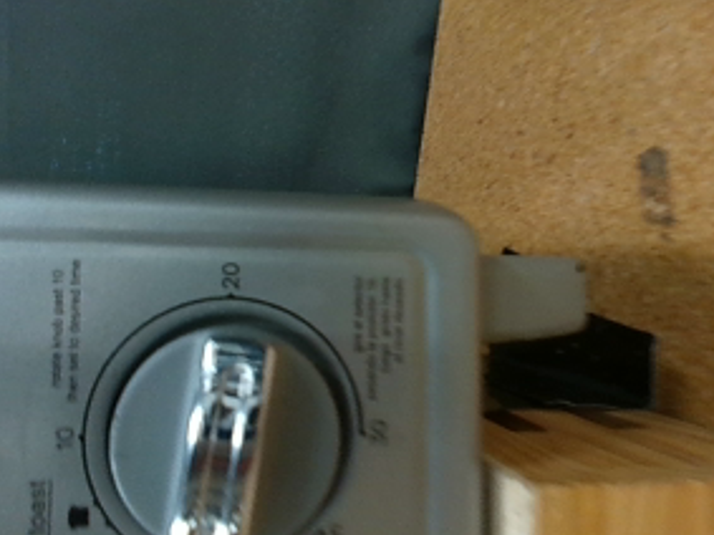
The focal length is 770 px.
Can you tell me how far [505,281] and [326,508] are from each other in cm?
5.5

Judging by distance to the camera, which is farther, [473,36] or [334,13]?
[334,13]

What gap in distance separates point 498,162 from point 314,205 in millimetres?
181

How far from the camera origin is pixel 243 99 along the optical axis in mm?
386

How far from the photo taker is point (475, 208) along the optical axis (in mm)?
316

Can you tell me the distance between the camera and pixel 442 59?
0.358 m

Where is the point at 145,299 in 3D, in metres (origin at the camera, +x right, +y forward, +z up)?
(-0.033, 0.121, -0.005)

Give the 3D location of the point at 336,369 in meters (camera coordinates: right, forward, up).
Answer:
(-0.003, 0.126, -0.017)

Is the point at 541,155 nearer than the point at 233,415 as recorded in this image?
No

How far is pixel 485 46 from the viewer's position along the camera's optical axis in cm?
31.1

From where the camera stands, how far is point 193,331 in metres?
0.122

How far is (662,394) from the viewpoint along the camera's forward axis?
0.197m

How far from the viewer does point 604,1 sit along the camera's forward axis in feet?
0.753

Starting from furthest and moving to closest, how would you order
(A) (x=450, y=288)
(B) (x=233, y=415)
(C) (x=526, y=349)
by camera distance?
(C) (x=526, y=349), (A) (x=450, y=288), (B) (x=233, y=415)

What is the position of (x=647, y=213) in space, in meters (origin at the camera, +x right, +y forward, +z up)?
(0.077, 0.205, 0.014)

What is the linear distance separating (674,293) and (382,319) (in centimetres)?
10.1

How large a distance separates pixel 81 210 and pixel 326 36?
28.2 centimetres

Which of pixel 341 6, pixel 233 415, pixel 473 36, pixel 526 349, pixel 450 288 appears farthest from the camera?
pixel 341 6

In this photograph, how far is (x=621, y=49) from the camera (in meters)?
0.220

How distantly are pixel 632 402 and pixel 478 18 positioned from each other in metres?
0.180

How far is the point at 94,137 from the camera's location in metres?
0.384

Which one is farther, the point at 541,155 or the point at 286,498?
the point at 541,155

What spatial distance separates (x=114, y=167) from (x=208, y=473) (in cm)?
31.1
